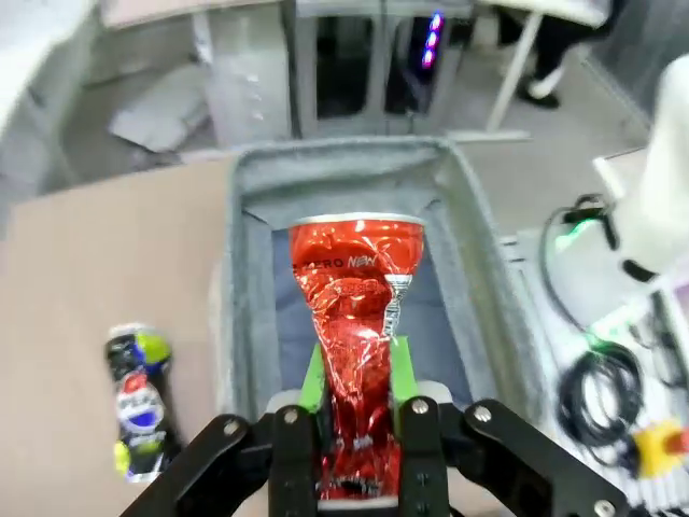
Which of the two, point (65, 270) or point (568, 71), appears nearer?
point (65, 270)

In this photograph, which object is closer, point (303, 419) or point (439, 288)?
point (303, 419)

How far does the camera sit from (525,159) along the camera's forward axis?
170.2cm

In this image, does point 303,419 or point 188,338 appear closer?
point 303,419

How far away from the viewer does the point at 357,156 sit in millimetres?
390

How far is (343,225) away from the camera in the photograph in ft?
0.445

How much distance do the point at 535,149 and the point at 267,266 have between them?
1.817 meters

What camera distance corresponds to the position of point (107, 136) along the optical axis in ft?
5.572

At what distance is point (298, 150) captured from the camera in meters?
0.377

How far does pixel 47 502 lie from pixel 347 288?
0.375 m

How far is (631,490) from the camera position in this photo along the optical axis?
1.272 feet

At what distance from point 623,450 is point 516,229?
1197 millimetres

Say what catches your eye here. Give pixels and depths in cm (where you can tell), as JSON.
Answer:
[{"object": "table", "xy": [96, 269], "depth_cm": 36.8}, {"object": "can basket", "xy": [249, 269]}, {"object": "dark can", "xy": [140, 400], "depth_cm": 26.7}]

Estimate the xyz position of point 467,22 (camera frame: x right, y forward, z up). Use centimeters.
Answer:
(45.5, 119.6, 89.2)

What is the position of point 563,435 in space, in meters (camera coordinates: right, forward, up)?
(0.300, 0.439, -0.234)

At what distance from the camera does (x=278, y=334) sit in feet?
1.107

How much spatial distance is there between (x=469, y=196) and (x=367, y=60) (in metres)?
1.261

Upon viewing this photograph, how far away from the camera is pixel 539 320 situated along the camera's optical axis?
0.521m
